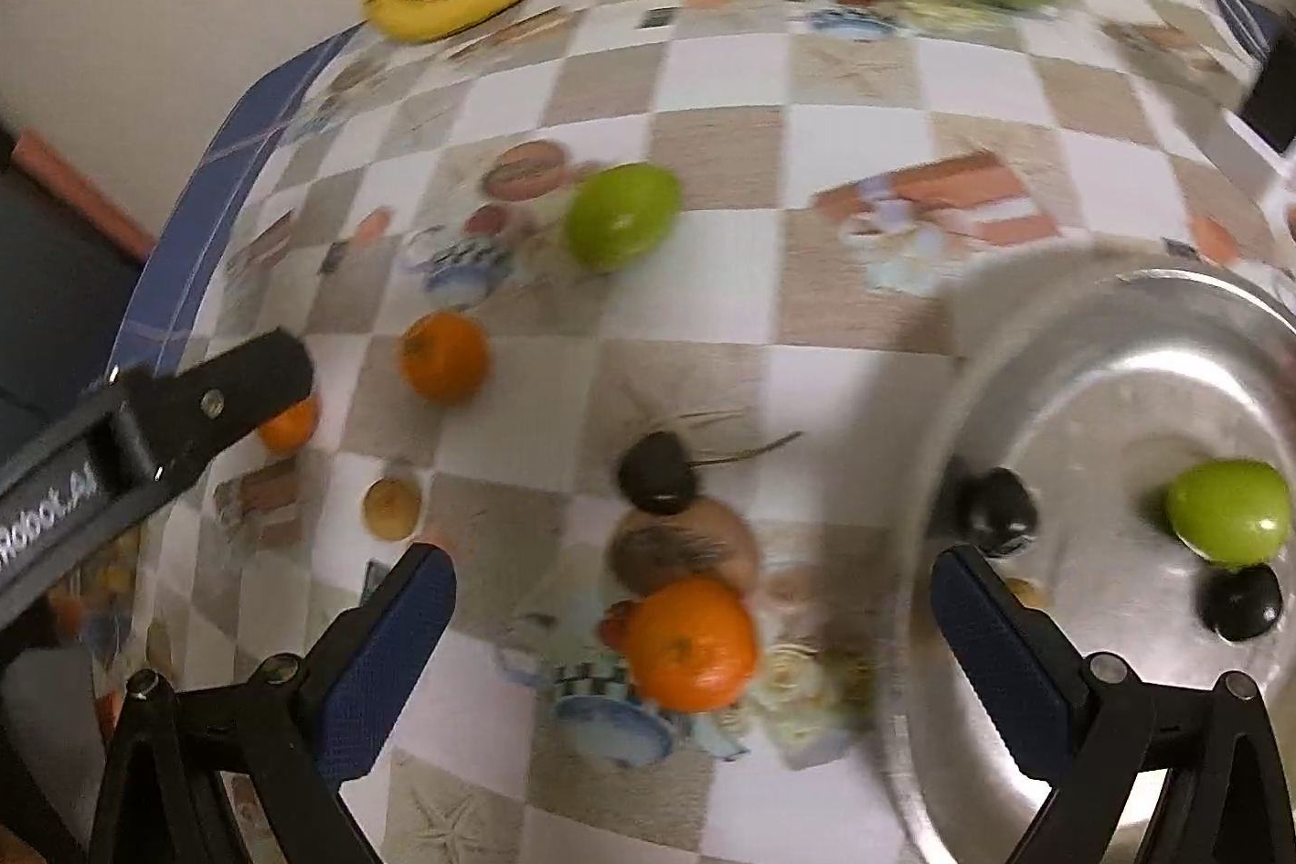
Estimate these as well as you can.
Operator: Give me the depth of the dark plum @ column 656, row 473.
Robot: About 17.6 centimetres.
Operator: Give me the width of the dark plum @ column 656, row 473, please.
Robot: About 2.4 centimetres.
Operator: How far from the camera would you say the steel plate @ column 1103, row 344 is?
Robot: About 15.8 centimetres.
Operator: Give the depth of the orange @ column 690, row 642 relative to the camera.
Robot: About 14.1 centimetres.
